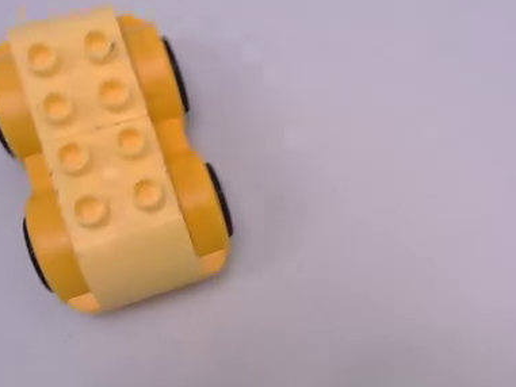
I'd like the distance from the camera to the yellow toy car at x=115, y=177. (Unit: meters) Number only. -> 0.151
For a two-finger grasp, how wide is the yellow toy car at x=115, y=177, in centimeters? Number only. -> 5.0
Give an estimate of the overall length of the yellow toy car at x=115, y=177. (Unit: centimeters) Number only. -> 8.8
